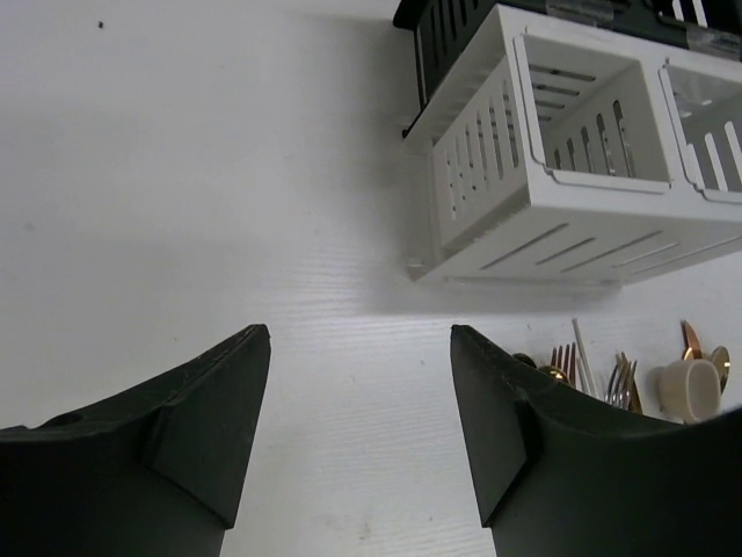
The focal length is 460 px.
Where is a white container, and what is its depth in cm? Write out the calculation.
Pixel: (552, 138)
Endpoints: (406, 141), (687, 149)
Apparent size = sqrt((687 - 406)^2 + (149 - 141)^2) = 281 px
Physical size ≈ 17.4 cm
Distance = focal length * physical size / apparent size = 460 * 17.4 / 281 = 28.5 cm
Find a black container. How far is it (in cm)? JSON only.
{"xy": [444, 26], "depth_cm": 29.4}
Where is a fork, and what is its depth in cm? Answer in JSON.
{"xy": [619, 391], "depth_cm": 34.1}
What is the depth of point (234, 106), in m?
0.302
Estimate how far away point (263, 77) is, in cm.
31.4
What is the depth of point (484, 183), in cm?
24.2
